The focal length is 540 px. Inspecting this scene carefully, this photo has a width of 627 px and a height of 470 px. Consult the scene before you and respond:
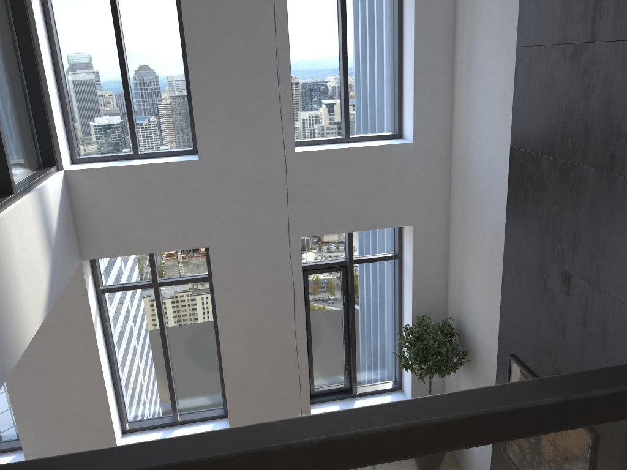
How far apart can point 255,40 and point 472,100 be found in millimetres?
2228

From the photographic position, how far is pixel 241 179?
5679mm

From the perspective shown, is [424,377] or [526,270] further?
[424,377]

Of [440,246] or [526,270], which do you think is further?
[440,246]

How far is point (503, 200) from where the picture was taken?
5.04 meters

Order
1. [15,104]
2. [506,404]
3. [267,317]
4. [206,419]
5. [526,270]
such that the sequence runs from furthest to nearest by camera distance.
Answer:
1. [206,419]
2. [267,317]
3. [15,104]
4. [526,270]
5. [506,404]

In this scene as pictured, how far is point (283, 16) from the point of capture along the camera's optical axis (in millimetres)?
5288

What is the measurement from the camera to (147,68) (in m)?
5.62

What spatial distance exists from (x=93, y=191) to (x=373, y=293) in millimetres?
3506

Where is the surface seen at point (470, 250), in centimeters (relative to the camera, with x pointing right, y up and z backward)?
(168, -17, -582)

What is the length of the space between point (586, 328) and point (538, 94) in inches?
64.1

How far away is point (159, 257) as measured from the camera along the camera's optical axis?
6233mm

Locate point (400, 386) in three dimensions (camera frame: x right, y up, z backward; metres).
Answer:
(1.15, -2.02, -7.23)

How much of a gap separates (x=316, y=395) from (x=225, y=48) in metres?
4.43

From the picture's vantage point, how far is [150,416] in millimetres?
6805

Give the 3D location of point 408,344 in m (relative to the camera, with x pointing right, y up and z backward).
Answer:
(1.13, -1.31, -6.46)

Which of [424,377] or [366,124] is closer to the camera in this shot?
[366,124]

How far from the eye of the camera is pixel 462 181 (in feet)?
19.2

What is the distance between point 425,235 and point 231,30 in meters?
3.05

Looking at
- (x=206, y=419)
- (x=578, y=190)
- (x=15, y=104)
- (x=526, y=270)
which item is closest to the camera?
(x=578, y=190)

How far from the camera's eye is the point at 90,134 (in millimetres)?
5709

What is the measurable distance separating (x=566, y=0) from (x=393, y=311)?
440 centimetres

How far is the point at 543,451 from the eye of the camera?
28.0 inches
